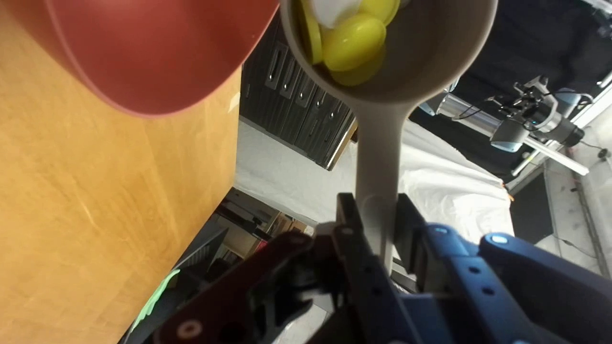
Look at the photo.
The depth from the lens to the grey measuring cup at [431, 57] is 16 centimeters.
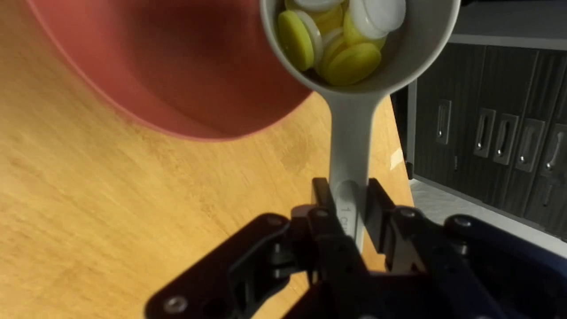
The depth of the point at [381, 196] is 14 centimeters.
